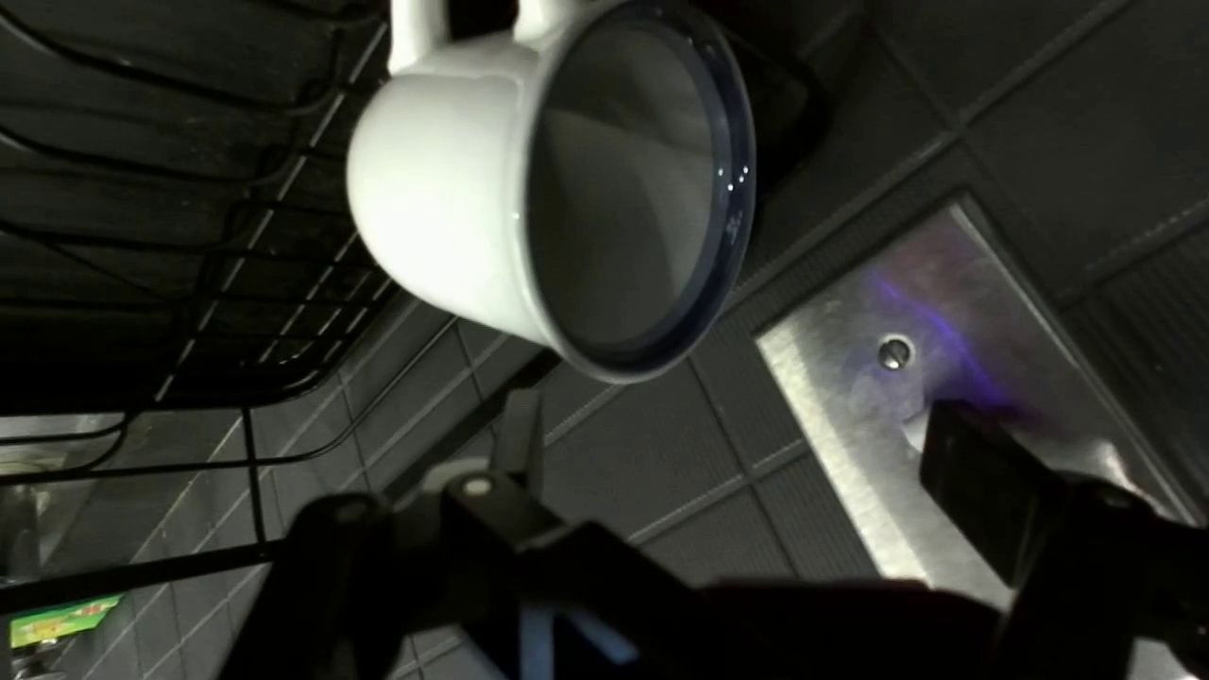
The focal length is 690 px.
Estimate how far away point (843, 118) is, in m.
0.19
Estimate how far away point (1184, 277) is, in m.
0.14
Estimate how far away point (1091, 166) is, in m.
0.15
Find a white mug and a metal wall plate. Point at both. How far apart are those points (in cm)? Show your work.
White mug: at (445, 190), depth ≈ 15.6 cm
Metal wall plate: at (831, 367), depth ≈ 18.6 cm
Gap in the image plane ≈ 10.5 cm
Depth gap = 18.6 − 15.6 = 3.0 cm
Total distance = √(gap in the image plane² + depth gap²) = √(10.5² + 3.0²) = 10.9 cm
